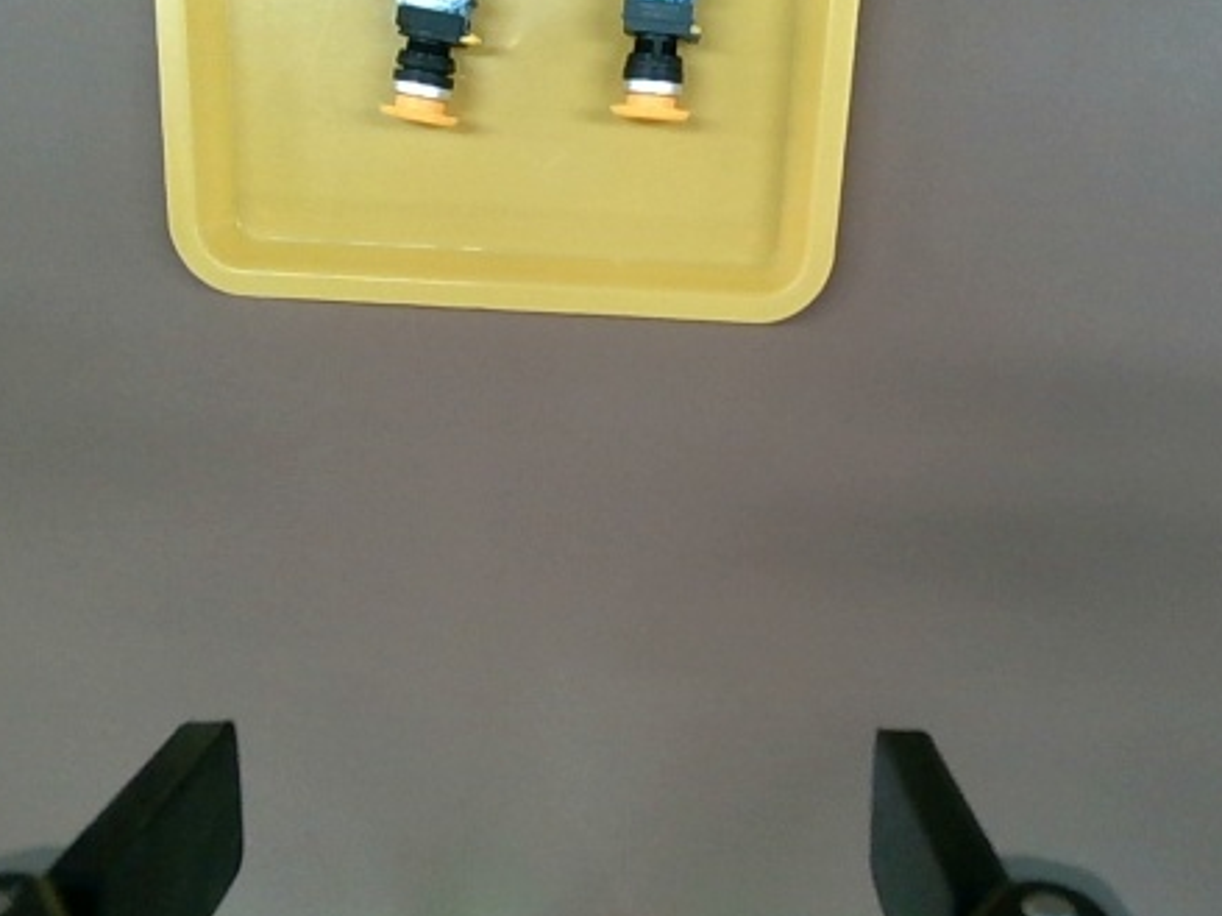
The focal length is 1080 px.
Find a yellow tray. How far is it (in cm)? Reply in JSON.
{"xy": [218, 20], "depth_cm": 53.7}
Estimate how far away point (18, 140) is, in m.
0.558
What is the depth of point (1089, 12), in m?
0.530
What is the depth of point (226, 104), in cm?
54.9
